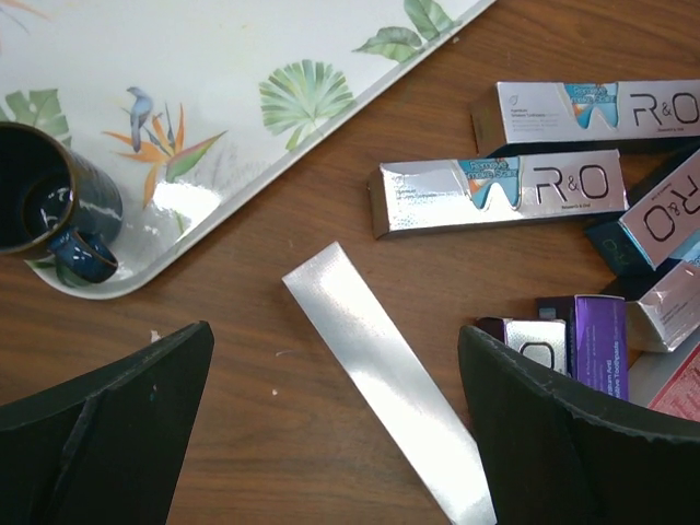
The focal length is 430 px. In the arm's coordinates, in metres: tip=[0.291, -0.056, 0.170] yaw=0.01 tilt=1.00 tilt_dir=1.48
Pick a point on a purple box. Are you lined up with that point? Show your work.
Purple box: at (596, 333)
Where the gripper would land if lowered straight down: (307, 334)
Gap right in the picture: about 0.193 m
Gap up in the picture: about 0.000 m
Picture right, in the arm's axes = (cos(yaw), sin(yaw)) = (cos(0.01), sin(0.01)) = (1.000, 0.010)
Picture up, in the arm's axes = (-sin(yaw), cos(yaw)) = (-0.010, 1.000)
Move = gap right * picture right + gap up * picture up = 0.193 * (1.000, 0.010) + 0.000 * (-0.010, 1.000) = (0.193, 0.002) m
Goal = tip + move = (0.291, -0.056) + (0.193, 0.002) = (0.484, -0.054) m
Distance to move = sqrt(0.193^2 + 0.002^2) = 0.193 m
Lined up (within 0.02 m)? 0.193 >= 0.02, so no
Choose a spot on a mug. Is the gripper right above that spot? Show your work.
Mug: at (77, 190)
Where the gripper would land if lowered straight down: (307, 334)
Gap right in the picture: about -0.118 m
Gap up in the picture: about 0.068 m
Picture right, in the arm's axes = (cos(yaw), sin(yaw)) = (cos(0.01), sin(0.01)) = (1.000, 0.010)
Picture up, in the arm's axes = (-sin(yaw), cos(yaw)) = (-0.010, 1.000)
Move = gap right * picture right + gap up * picture up = -0.118 * (1.000, 0.010) + 0.068 * (-0.010, 1.000) = (-0.119, 0.067) m
Goal = tip + move = (0.291, -0.056) + (-0.119, 0.067) = (0.172, 0.011) m
Distance to move = sqrt((-0.119)^2 + 0.067^2) = 0.137 m
Lined up (within 0.02 m)? 0.137 >= 0.02, so no
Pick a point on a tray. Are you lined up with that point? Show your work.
Tray: at (238, 84)
Where the gripper would land if lowered straight down: (307, 334)
Gap right in the picture: about -0.053 m
Gap up in the picture: about 0.176 m
Picture right, in the arm's axes = (cos(yaw), sin(yaw)) = (cos(0.01), sin(0.01)) = (1.000, 0.010)
Picture up, in the arm's axes = (-sin(yaw), cos(yaw)) = (-0.010, 1.000)
Move = gap right * picture right + gap up * picture up = -0.053 * (1.000, 0.010) + 0.176 * (-0.010, 1.000) = (-0.055, 0.175) m
Goal = tip + move = (0.291, -0.056) + (-0.055, 0.175) = (0.236, 0.119) m
Distance to move = sqrt((-0.055)^2 + 0.175^2) = 0.183 m
Lined up (within 0.02 m)? 0.183 >= 0.02, so no
